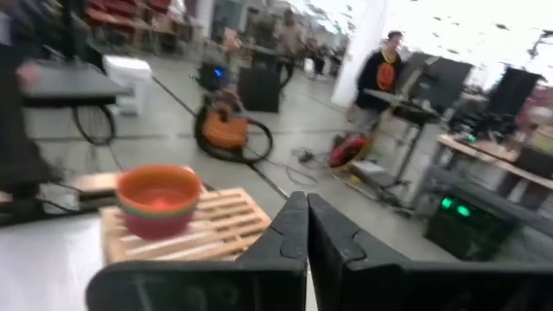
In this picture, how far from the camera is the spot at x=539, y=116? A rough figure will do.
approximately 6 ft

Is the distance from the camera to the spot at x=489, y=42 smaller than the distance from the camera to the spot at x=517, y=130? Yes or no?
no

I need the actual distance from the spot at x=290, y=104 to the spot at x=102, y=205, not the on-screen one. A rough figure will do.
approximately 15 ft

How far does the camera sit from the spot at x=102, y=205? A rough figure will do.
approximately 2 ft

